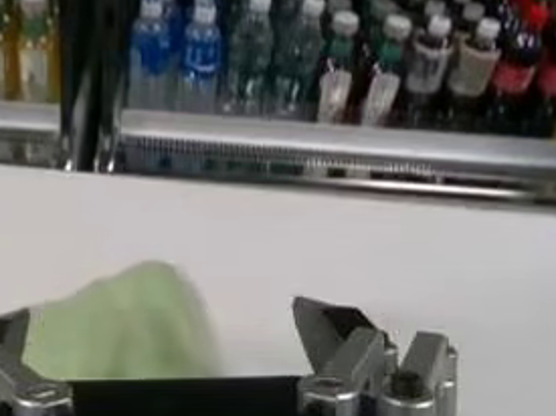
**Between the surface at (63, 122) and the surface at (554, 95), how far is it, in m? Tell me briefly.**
A string stretched from the surface at (554, 95) to the surface at (63, 122) would measure 0.763 metres.

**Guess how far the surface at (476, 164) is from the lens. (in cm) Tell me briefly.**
The estimated depth of the surface at (476, 164) from the camera is 111.4 centimetres.

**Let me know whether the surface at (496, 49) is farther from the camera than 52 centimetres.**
yes

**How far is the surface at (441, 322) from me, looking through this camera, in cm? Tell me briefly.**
Seen from the camera, the surface at (441, 322) lies at a depth of 27.1 centimetres.

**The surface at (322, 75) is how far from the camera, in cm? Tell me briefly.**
Seen from the camera, the surface at (322, 75) lies at a depth of 109.1 centimetres.

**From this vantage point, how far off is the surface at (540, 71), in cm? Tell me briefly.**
Looking through the camera, the surface at (540, 71) is about 111.7 centimetres away.

